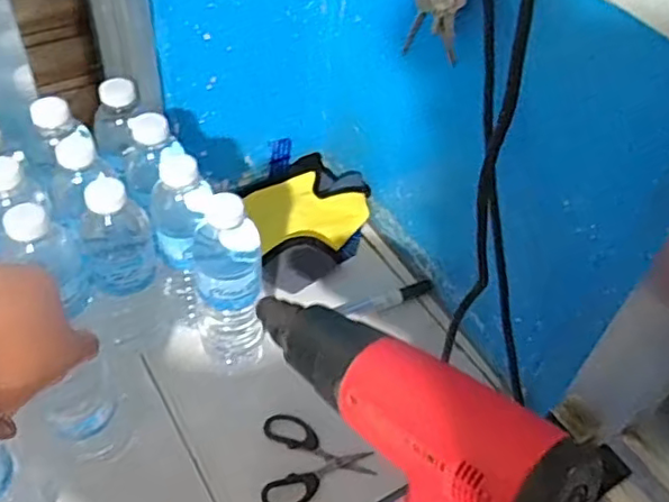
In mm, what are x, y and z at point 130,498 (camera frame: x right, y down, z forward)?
(-180, 218, 587)

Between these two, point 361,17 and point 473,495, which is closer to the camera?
point 473,495

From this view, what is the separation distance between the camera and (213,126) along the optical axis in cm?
73.8

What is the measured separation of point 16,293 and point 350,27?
1.506 ft

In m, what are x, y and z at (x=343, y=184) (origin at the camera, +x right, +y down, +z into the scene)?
(0.010, -0.077, 0.769)

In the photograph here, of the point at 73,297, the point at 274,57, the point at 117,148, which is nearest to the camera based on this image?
the point at 73,297

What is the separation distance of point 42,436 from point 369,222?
42.6 centimetres

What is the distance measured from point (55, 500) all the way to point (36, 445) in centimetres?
5.1

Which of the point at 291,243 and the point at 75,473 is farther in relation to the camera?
the point at 291,243

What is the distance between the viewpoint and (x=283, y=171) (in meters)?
0.841

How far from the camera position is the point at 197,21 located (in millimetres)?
639

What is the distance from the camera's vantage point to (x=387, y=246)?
798 mm

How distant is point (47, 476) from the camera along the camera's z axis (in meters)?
0.581

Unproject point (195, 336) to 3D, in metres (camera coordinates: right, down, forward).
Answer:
(-0.145, 0.089, 0.689)

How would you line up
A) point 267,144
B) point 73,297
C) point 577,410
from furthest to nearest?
point 267,144 > point 73,297 > point 577,410

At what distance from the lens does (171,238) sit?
0.602 meters

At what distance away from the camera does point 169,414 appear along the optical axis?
63.7cm

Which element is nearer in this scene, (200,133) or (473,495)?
(473,495)

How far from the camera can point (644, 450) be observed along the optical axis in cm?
47.4

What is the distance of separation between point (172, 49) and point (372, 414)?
16.47 inches

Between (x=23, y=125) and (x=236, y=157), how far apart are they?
0.836 feet

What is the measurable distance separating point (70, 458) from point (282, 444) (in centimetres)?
19.1

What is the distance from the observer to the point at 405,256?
77.9cm
